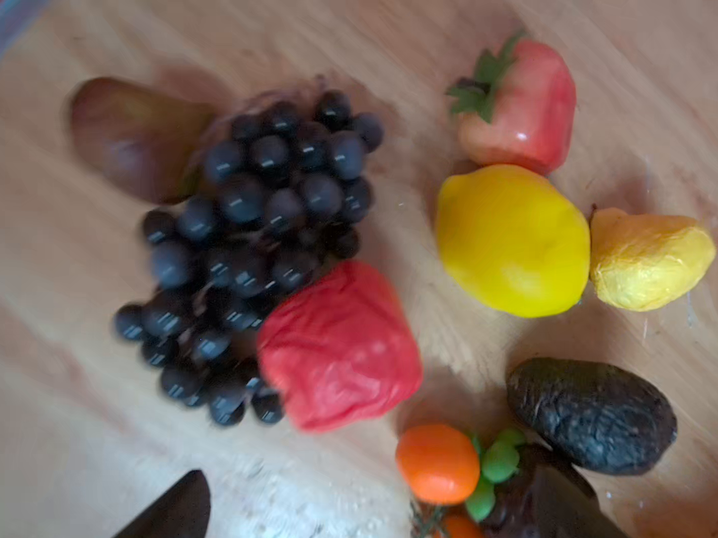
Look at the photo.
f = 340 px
If you swept your eyes up from the bottom edge of the picture, which of the smooth yellow lemon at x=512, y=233 or the rough dark avocado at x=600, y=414 would you come to first? -> The rough dark avocado
If you pan a magnifier upward starting at the photo's bottom edge, which of the rough dark avocado or the smooth yellow lemon does it pass over first? -> The rough dark avocado
